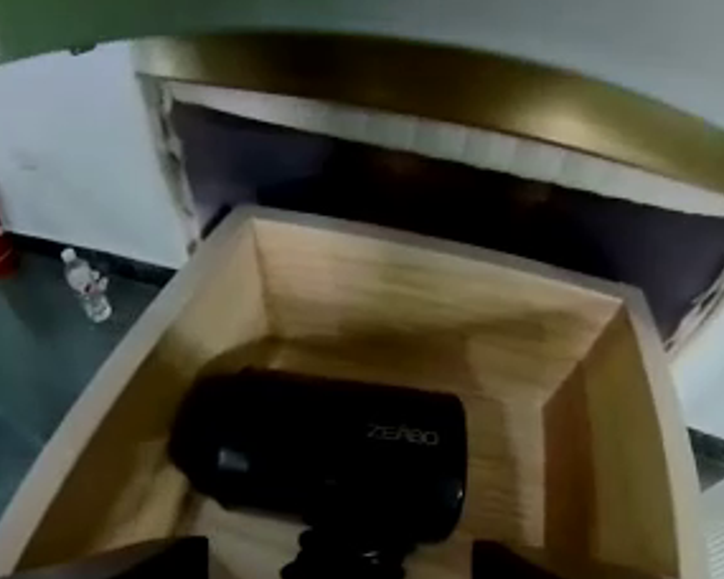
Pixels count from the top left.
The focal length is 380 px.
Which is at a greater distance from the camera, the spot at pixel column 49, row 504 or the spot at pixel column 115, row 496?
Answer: The spot at pixel column 115, row 496.
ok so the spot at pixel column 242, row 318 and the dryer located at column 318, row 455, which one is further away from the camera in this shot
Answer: The spot at pixel column 242, row 318.
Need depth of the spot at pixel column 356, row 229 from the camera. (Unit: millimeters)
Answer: 215 mm.
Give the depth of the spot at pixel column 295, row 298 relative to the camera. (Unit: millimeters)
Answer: 248 mm.
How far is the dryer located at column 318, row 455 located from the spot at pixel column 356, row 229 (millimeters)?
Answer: 123 mm.
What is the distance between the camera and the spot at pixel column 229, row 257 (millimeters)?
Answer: 197 mm.
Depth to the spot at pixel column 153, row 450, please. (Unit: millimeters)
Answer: 146 mm.
